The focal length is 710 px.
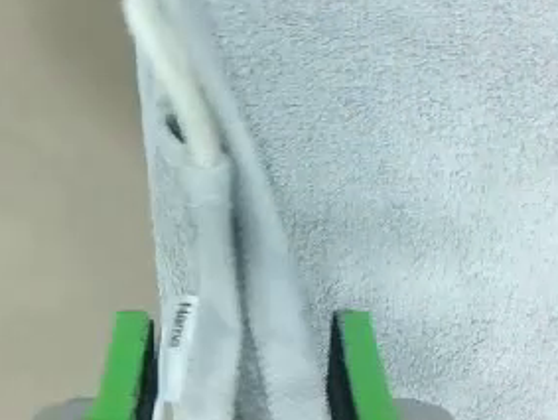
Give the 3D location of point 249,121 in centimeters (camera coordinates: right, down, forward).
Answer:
(-0.8, -2.3, 18.9)

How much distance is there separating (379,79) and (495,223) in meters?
0.06

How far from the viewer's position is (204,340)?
0.16 meters

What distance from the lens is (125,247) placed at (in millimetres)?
214

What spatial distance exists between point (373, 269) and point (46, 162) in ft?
0.33

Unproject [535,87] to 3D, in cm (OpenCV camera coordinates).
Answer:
(7.2, -3.3, 19.0)

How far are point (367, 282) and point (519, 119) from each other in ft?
0.22

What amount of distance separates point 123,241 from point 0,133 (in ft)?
0.16

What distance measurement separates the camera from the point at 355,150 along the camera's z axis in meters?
0.20

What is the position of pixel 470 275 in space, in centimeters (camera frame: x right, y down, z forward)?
(6.0, 2.1, 21.8)

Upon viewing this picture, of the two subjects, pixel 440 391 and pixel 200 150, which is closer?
pixel 200 150

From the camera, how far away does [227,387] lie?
0.538 feet

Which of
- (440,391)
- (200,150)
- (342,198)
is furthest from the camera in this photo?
(440,391)

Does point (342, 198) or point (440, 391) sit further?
point (440, 391)

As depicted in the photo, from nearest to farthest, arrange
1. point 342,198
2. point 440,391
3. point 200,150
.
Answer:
1. point 200,150
2. point 342,198
3. point 440,391

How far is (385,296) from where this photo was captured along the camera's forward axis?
215mm

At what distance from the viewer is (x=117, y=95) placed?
188 millimetres

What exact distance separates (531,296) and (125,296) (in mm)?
132

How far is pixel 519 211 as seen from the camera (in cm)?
21.0

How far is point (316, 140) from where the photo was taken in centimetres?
19.4

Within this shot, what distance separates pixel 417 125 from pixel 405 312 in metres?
0.06

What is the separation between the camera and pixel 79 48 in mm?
180
